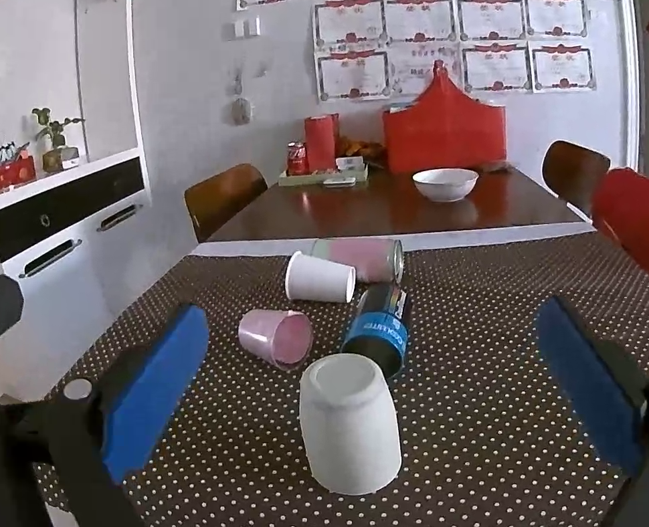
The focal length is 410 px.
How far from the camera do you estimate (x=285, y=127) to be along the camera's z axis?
62.02 inches

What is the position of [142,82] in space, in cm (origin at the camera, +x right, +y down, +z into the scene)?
(-84.2, -76.5, 159.9)

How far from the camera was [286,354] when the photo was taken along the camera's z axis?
47.6 centimetres

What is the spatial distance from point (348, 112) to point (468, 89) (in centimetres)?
47.6

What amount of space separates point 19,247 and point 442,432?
1293mm

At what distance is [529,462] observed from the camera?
29.9 cm

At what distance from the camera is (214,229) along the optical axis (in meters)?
1.145

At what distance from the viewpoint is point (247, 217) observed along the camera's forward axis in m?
1.068

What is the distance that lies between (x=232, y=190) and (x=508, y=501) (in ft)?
3.863

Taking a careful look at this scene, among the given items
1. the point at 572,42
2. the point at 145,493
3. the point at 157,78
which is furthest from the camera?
the point at 157,78

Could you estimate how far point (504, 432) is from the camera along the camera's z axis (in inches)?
13.34

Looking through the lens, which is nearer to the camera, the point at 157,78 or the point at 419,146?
the point at 419,146

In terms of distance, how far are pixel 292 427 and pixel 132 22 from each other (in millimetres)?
1840

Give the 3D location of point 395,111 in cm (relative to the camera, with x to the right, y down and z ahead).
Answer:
(23.4, -50.3, 129.1)

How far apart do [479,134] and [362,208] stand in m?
0.551

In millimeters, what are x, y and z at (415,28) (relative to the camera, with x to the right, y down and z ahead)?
(328, -869, 1330)

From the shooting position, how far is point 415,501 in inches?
11.46

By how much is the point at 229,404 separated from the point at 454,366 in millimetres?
253

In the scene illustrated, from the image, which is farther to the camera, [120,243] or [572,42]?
[120,243]

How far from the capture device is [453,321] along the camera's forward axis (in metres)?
0.528

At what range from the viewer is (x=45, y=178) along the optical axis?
1156 mm

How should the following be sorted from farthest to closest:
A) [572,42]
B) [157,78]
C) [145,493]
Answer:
1. [157,78]
2. [572,42]
3. [145,493]
